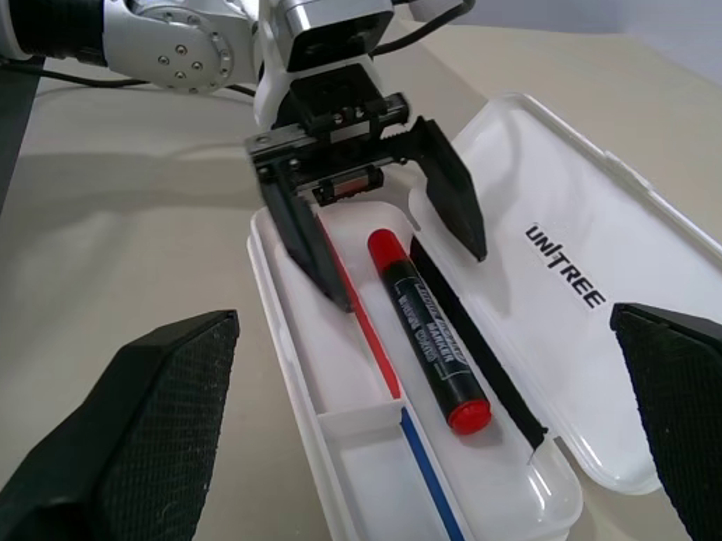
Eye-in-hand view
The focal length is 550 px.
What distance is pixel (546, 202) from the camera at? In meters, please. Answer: about 0.260 meters
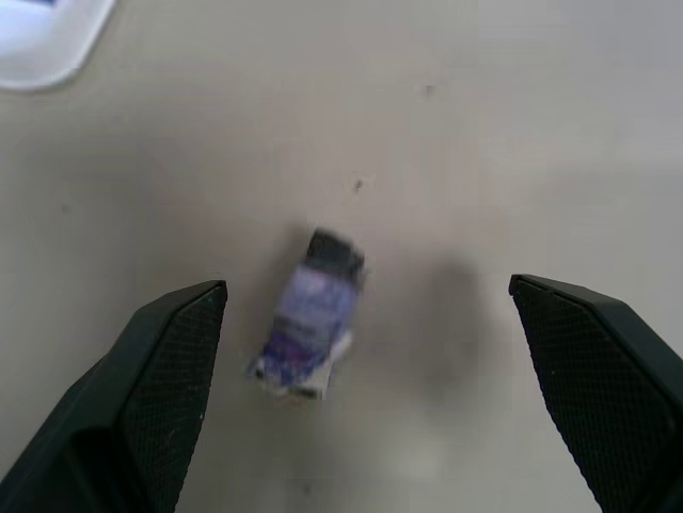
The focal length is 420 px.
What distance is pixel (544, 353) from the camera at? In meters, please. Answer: about 0.087 meters
